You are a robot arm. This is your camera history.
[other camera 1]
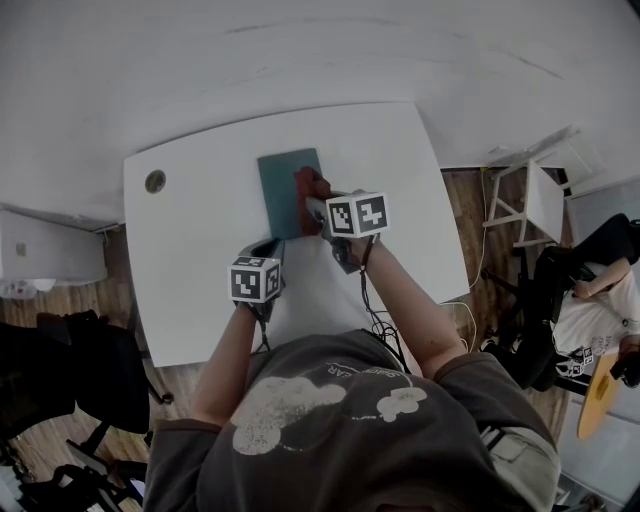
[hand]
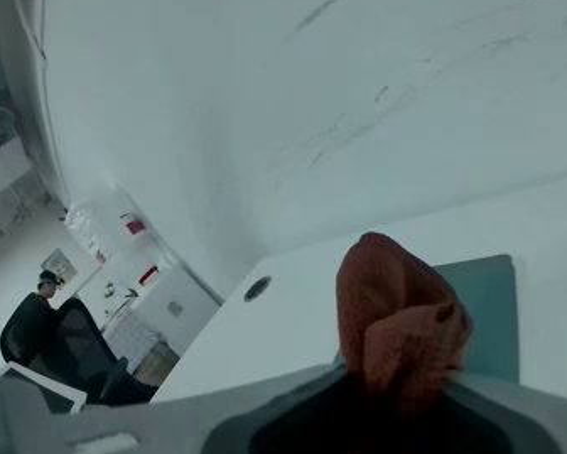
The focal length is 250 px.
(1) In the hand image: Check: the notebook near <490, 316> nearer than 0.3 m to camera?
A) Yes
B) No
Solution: A
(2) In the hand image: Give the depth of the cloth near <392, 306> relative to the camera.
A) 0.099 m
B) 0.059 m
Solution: A
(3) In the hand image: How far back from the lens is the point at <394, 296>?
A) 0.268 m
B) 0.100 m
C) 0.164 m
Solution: B
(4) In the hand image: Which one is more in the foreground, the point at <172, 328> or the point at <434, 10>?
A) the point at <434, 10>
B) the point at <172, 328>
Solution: A
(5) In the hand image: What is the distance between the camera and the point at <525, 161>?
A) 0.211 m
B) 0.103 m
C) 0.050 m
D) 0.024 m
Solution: A
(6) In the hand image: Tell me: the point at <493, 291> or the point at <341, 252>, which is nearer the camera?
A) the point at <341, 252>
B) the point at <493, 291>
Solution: B
